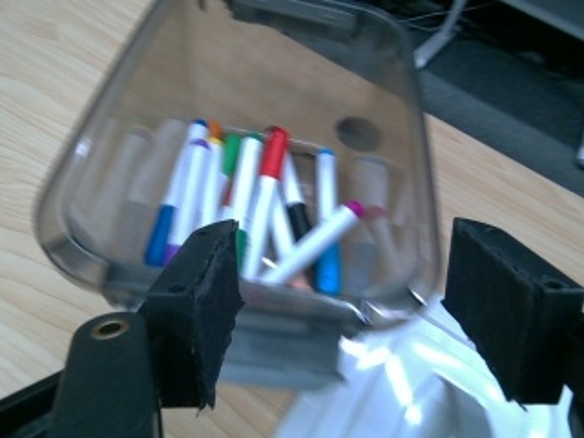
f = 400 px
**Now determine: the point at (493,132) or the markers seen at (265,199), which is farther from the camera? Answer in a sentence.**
Of the point at (493,132) and the markers seen at (265,199), the more distant from the viewpoint is the point at (493,132).

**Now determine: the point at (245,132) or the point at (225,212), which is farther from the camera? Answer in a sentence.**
Of the point at (245,132) and the point at (225,212), the more distant from the viewpoint is the point at (245,132).

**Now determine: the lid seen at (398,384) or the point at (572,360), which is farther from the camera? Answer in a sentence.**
Of the lid seen at (398,384) and the point at (572,360), the more distant from the viewpoint is the lid seen at (398,384).

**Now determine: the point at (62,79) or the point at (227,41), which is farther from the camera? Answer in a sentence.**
Of the point at (62,79) and the point at (227,41), the more distant from the viewpoint is the point at (62,79).

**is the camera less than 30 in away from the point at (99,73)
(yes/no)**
yes

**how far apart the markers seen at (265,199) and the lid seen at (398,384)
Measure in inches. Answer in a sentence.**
The 3D distance between the markers seen at (265,199) and the lid seen at (398,384) comes to 6.2 in.

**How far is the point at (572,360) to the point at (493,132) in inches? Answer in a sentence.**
Measured point to point, the point at (572,360) and the point at (493,132) are 64.0 in apart.

